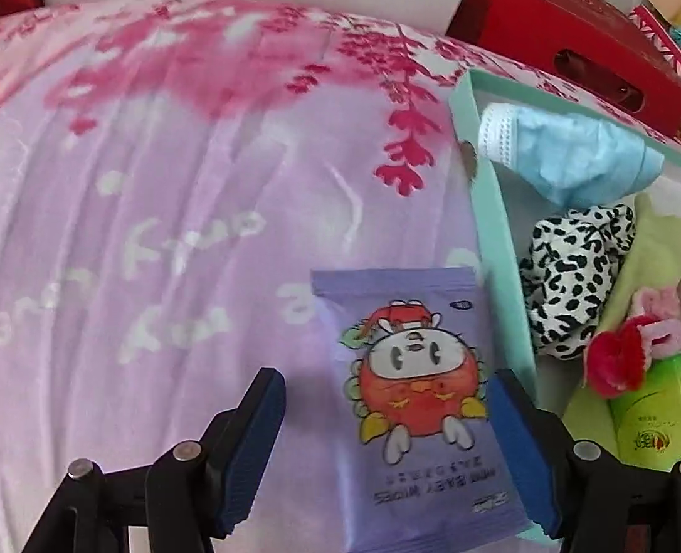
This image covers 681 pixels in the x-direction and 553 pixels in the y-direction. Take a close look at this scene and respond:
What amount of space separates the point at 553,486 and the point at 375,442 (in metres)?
0.06

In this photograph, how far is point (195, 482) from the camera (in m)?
0.07

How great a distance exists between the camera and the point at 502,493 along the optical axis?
0.10 metres

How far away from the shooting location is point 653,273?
0.13 m

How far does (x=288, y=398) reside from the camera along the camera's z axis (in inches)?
4.96

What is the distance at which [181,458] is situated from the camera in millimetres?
73

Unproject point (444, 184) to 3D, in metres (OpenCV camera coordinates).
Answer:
(0.051, -0.046, 0.182)

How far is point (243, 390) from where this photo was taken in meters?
0.12

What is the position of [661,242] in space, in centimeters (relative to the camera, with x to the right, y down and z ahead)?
(15.3, -1.7, 13.7)

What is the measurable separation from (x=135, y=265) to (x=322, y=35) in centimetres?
18.9

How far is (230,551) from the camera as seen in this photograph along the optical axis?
3.88 inches

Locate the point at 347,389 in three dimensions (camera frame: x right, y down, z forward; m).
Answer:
(0.002, 0.036, 0.120)

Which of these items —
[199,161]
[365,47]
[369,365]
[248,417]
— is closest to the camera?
[248,417]

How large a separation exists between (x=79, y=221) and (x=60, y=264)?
0.02 m

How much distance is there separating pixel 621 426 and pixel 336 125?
0.20 metres

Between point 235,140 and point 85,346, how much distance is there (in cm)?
11.2

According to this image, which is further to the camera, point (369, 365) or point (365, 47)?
point (365, 47)

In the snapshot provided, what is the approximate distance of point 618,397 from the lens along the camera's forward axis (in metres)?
0.13

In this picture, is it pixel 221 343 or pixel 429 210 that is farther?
pixel 429 210

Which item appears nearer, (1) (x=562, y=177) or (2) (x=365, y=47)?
(1) (x=562, y=177)

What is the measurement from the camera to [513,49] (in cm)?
31.2

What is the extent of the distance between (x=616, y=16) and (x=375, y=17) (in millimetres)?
425

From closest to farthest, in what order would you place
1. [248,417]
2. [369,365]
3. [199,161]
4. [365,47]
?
[248,417]
[369,365]
[199,161]
[365,47]
